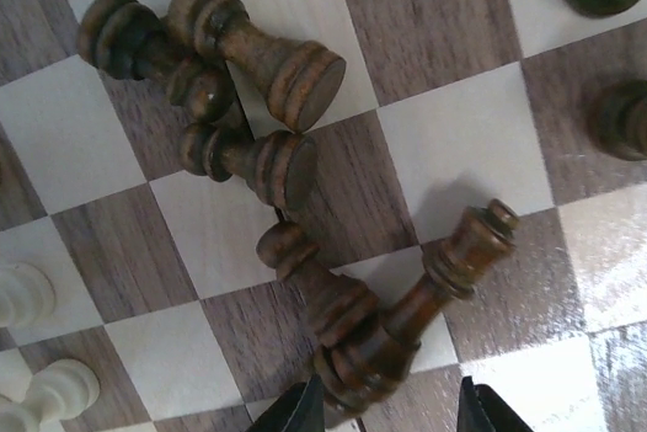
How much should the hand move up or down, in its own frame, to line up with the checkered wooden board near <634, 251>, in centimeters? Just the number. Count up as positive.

2.5

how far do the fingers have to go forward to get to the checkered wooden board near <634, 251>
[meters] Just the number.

0.019

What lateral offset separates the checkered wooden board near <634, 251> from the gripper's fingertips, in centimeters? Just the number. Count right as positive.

5.1

